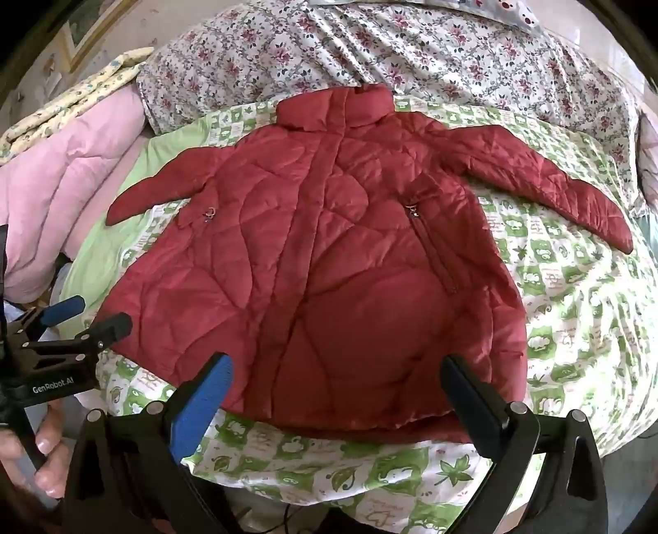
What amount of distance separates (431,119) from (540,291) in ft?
1.256

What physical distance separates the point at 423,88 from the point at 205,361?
702mm

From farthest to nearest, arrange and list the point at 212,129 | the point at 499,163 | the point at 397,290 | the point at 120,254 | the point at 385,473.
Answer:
the point at 212,129 → the point at 120,254 → the point at 499,163 → the point at 397,290 → the point at 385,473

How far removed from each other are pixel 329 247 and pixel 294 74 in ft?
1.670

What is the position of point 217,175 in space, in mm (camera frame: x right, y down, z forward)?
(-224, -204, 420)

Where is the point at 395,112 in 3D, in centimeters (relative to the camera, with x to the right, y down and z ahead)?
(13.6, -37.2, 45.5)

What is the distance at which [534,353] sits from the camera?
0.186m

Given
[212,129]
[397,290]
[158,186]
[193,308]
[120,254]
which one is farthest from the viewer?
[212,129]

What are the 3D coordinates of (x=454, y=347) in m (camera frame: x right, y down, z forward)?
(0.075, 0.041, 0.141)

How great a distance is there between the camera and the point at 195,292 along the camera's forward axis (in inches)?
10.60

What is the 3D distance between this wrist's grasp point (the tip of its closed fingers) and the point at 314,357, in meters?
0.072

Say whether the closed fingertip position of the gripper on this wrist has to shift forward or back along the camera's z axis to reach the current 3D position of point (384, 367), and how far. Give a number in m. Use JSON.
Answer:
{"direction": "forward", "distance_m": 0.029}

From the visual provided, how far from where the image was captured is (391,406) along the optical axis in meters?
0.138

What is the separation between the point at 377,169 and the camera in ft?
1.134

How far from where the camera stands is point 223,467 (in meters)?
0.170

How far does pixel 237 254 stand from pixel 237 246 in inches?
0.53

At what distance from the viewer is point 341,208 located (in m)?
0.326

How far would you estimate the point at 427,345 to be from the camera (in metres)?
0.158

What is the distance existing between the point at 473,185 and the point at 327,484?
433mm

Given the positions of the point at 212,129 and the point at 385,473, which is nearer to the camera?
the point at 385,473

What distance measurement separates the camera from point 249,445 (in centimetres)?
18.7

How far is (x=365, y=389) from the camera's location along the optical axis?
6.07 inches

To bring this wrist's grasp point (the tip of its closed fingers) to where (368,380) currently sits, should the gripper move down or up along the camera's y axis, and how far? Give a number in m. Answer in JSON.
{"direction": "down", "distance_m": 0.030}

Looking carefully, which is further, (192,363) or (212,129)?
(212,129)

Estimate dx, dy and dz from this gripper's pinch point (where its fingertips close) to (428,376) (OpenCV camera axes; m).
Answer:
(0.054, 0.019, 0.005)

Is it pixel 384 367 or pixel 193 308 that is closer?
pixel 384 367

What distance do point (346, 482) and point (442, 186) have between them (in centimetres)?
33.7
